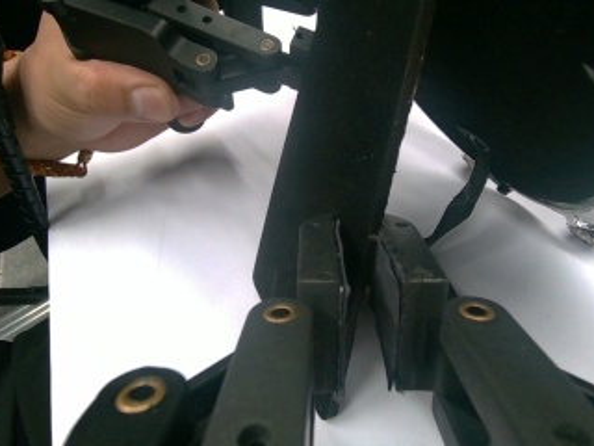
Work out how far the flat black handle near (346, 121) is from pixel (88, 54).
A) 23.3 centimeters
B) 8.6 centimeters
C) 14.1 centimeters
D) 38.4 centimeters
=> C
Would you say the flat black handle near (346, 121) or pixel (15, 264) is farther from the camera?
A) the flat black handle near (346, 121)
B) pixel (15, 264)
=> B
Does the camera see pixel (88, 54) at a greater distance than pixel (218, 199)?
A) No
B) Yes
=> A
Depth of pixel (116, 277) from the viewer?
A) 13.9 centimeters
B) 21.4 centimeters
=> B
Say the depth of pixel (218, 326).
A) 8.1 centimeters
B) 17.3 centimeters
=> B
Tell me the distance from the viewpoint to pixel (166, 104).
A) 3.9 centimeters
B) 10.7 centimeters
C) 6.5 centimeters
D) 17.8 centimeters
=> D
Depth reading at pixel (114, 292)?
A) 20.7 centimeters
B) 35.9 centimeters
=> A
